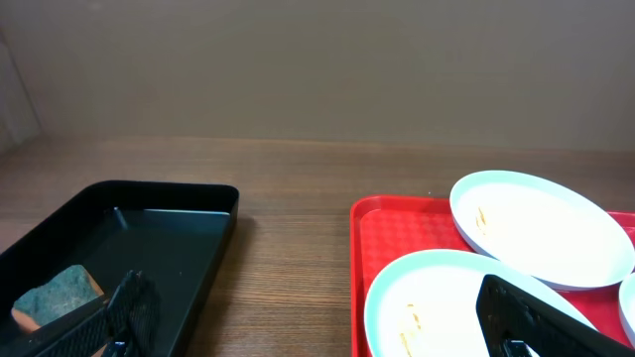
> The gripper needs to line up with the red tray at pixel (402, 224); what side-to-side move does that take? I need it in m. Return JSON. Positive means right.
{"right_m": 0.104}
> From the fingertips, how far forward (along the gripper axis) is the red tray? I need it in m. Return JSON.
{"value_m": 0.262}
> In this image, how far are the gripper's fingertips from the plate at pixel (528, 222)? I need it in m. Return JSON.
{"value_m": 0.402}
